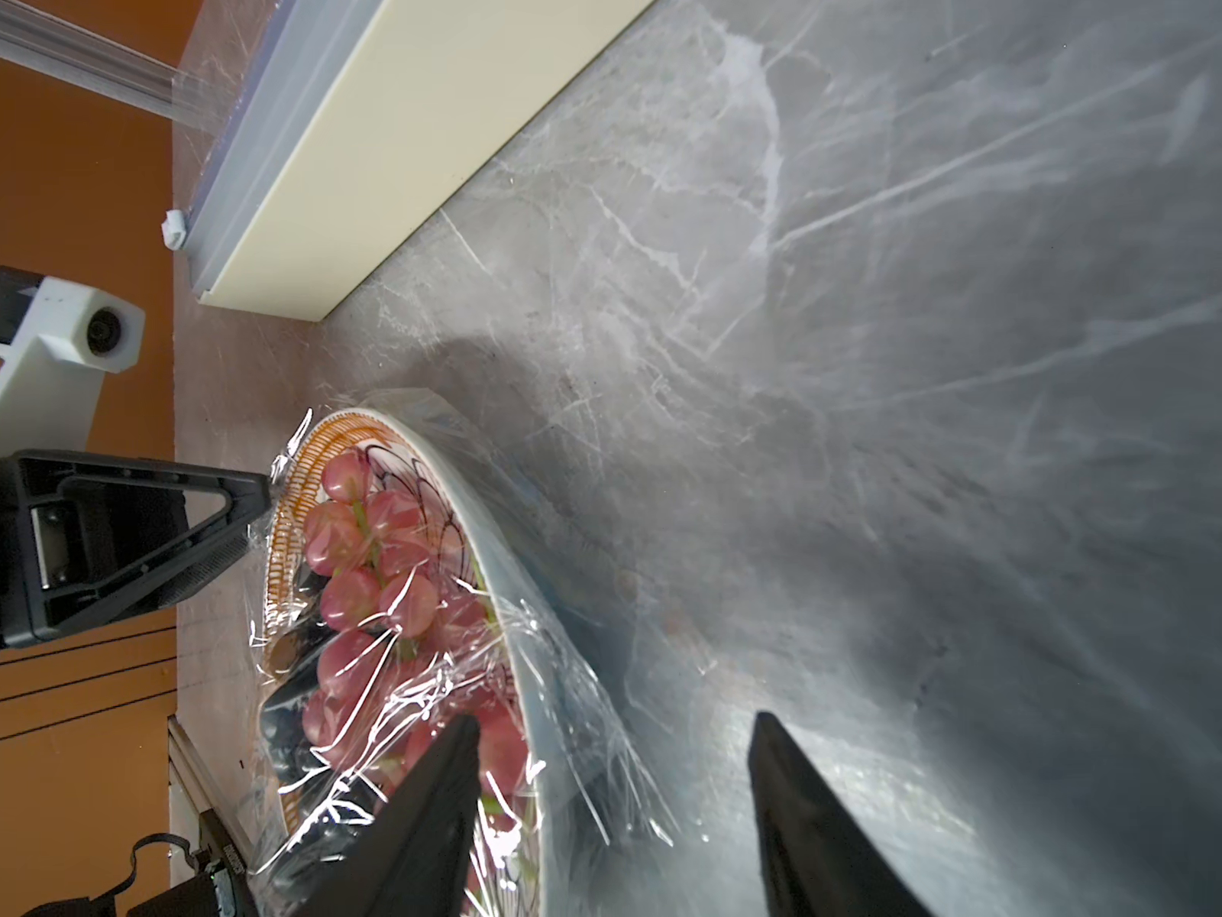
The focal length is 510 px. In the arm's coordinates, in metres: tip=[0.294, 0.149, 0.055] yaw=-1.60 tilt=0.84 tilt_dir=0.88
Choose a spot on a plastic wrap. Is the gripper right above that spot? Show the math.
Plastic wrap: pixel (405, 628)
Going straight down, the gripper lands at: (734, 666)
Error right in the picture ≈ -0.091 m
Error up in the picture ≈ -0.002 m
Picture right, in the arm's axes = (cos(yaw), sin(yaw)) = (cos(-1.60), sin(-1.60)) = (-0.029, -1.000)
Picture up, in the arm's axes = (-sin(yaw), cos(yaw)) = (1.000, -0.029)
Move = error right · picture right + error up · picture up = -0.091 · (-0.029, -1.000) + (-0.002) · (1.000, -0.029) = (0.001, 0.091) m
New position = tip + move = (0.294, 0.149) + (0.001, 0.091) = (0.295, 0.240) m
Distance to move = √(0.001² + 0.091²) = 0.091 m
Lined up (within 0.02 m)? 0.091 ≥ 0.02, so no
